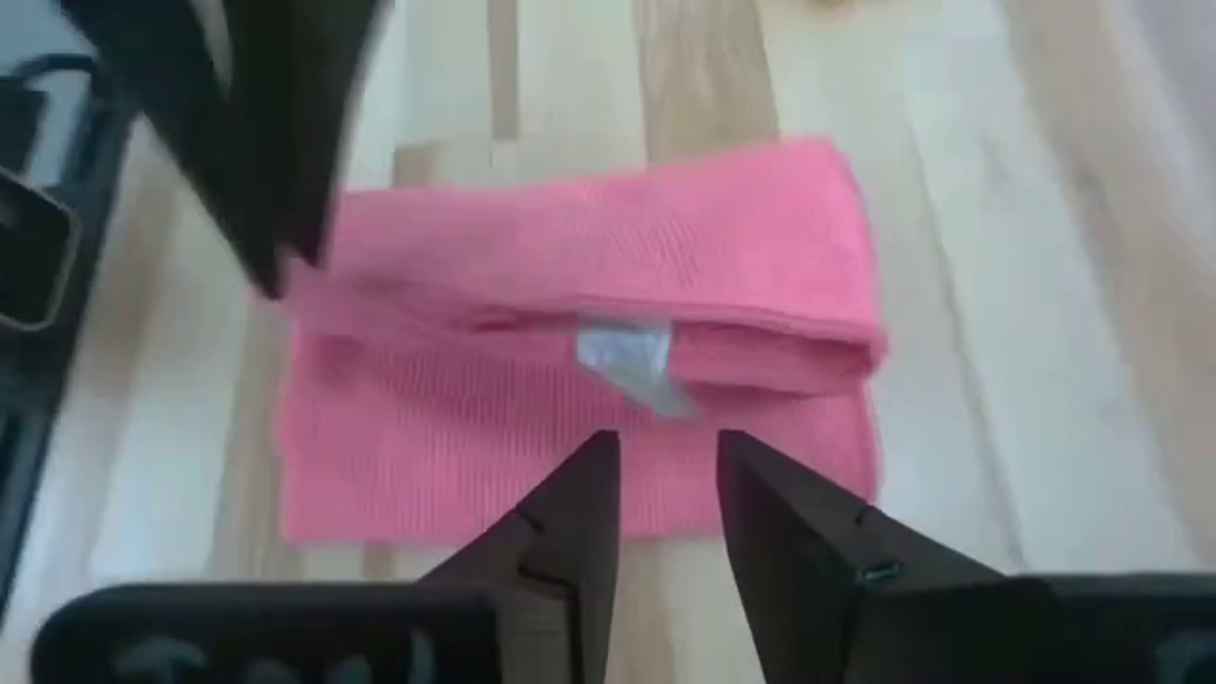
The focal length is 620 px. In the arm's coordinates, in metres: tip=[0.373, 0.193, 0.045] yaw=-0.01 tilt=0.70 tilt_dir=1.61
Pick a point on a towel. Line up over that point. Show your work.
Towel: pixel (445, 399)
Going straight down, the gripper lands at: (658, 488)
Gap right in the picture ≈ -0.060 m
Gap up in the picture ≈ 0.025 m
Picture right, in the arm's axes = (cos(yaw), sin(yaw)) = (cos(-0.01), sin(-0.01)) = (1.000, -0.010)
Picture up, in the arm's axes = (-sin(yaw), cos(yaw)) = (0.010, 1.000)
Move = gap right · picture right + gap up · picture up = -0.060 · (1.000, -0.010) + 0.025 · (0.010, 1.000) = (-0.060, 0.026) m
New position = tip + move = (0.373, 0.193) + (-0.060, 0.026) = (0.313, 0.219) m
Distance to move = √((-0.060)² + 0.026²) = 0.065 m
Lined up to begin with (within 0.02 m)? 0.065 ≥ 0.02, so no
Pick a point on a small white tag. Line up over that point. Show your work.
Small white tag: pixel (622, 348)
Going straight down, the gripper lands at: (658, 488)
Gap right in the picture ≈ -0.009 m
Gap up in the picture ≈ 0.024 m
Picture right, in the arm's axes = (cos(yaw), sin(yaw)) = (cos(-0.01), sin(-0.01)) = (1.000, -0.010)
Picture up, in the arm's axes = (-sin(yaw), cos(yaw)) = (0.010, 1.000)
Move = gap right · picture right + gap up · picture up = -0.009 · (1.000, -0.010) + 0.024 · (0.010, 1.000) = (-0.009, 0.024) m
New position = tip + move = (0.373, 0.193) + (-0.009, 0.024) = (0.364, 0.217) m
Distance to move = √((-0.009)² + 0.024²) = 0.026 m
Lined up to begin with (within 0.02 m)? 0.026 ≥ 0.02, so no
